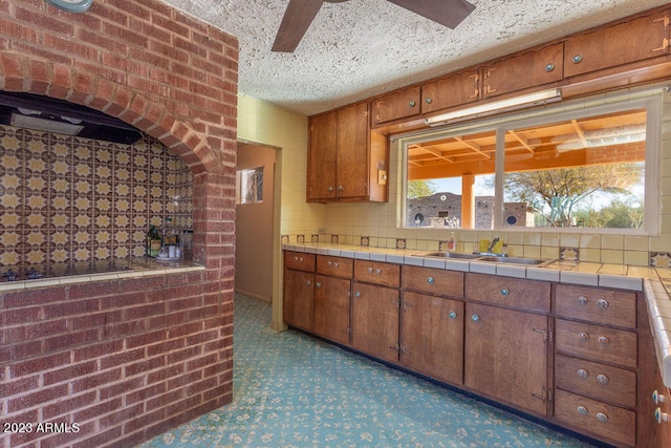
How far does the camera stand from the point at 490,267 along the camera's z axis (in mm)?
2057

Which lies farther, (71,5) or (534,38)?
(534,38)

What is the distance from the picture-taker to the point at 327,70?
264 centimetres

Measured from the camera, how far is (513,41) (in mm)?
2127

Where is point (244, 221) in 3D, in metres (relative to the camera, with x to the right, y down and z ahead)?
(-1.41, -0.03, 5.10)

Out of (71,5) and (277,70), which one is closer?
(71,5)

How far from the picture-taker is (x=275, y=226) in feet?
11.7

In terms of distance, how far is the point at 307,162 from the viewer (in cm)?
375

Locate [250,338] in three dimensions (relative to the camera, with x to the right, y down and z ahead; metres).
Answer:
(-0.85, 1.14, 3.26)

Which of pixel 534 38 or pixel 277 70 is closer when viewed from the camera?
pixel 534 38

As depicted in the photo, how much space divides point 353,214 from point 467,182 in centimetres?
124

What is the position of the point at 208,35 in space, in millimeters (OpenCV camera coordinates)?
(-779, -1154, 2002)

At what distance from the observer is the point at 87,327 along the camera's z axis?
1.57m

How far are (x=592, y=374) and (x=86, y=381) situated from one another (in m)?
2.55

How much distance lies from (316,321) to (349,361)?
0.54 metres

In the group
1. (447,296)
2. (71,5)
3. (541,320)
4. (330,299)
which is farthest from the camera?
(330,299)

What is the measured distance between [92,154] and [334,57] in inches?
70.0

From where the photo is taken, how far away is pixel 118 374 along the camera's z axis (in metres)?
1.67

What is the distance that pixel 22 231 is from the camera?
6.15 feet

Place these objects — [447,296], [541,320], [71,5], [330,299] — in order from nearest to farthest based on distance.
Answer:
[71,5], [541,320], [447,296], [330,299]

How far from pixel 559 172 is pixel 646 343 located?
133 cm

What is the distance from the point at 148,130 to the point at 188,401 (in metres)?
1.57

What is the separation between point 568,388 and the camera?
5.89 feet
